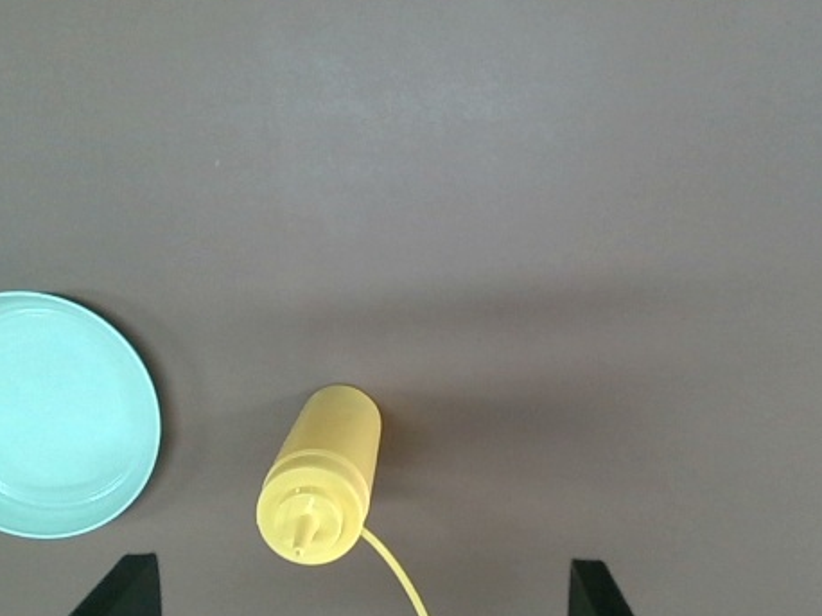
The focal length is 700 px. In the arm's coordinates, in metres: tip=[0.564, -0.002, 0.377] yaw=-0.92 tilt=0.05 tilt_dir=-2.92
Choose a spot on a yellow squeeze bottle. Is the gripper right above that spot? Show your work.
Yellow squeeze bottle: at (318, 484)
Where the gripper would land: (407, 321)
Error right in the picture ≈ -0.047 m
Error up in the picture ≈ -0.067 m
Picture right, in the arm's axes = (cos(yaw), sin(yaw)) = (cos(-0.92), sin(-0.92)) = (0.606, -0.796)
Picture up, in the arm's axes = (-sin(yaw), cos(yaw)) = (0.796, 0.606)
Move = error right × picture right + error up × picture up = -0.047 × (0.606, -0.796) + (-0.067) × (0.796, 0.606) = (-0.082, -0.003) m
Target = tip + move = (0.564, -0.002) + (-0.082, -0.003) = (0.482, -0.005) m
Distance to move = √((-0.082)² + (-0.003)²) = 0.082 m
Lined up (within 0.02 m)? 0.082 ≥ 0.02, so no
